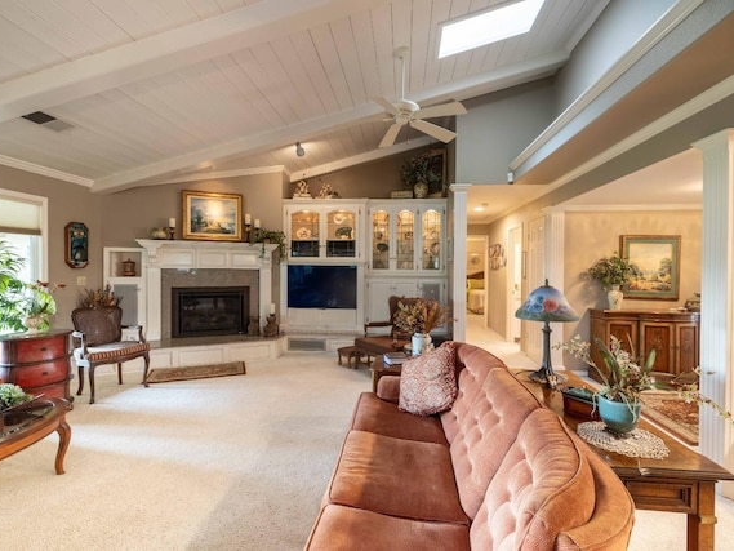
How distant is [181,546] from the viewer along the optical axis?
178cm

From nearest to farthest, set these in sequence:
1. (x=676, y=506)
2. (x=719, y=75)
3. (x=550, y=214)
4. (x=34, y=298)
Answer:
1. (x=676, y=506)
2. (x=719, y=75)
3. (x=34, y=298)
4. (x=550, y=214)

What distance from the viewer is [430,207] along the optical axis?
589 centimetres

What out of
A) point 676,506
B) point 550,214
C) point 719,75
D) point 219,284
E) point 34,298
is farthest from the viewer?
point 219,284

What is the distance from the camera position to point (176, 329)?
211 inches

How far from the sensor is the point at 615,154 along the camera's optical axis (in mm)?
3235

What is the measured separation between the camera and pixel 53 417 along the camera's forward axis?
2.28 meters

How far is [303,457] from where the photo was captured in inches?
103

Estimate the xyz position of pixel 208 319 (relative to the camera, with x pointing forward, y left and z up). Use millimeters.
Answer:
(5586, 2438, -674)

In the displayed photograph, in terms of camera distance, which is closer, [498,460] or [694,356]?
[498,460]

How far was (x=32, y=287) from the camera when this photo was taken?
364cm

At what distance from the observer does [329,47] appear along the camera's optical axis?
292 centimetres

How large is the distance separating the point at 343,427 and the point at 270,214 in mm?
3744

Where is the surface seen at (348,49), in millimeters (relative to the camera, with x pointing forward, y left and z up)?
(3000, 147, 1882)

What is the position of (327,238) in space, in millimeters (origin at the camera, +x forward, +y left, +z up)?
(5965, 655, 621)

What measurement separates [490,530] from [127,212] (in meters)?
5.72

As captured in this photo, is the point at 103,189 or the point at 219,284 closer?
the point at 103,189

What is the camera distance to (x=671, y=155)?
257 cm

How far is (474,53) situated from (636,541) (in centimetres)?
396

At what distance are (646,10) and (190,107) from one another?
12.5 feet

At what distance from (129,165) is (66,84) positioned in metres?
2.20

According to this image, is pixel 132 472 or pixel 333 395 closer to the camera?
pixel 132 472

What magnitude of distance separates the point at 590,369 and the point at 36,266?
22.2 feet
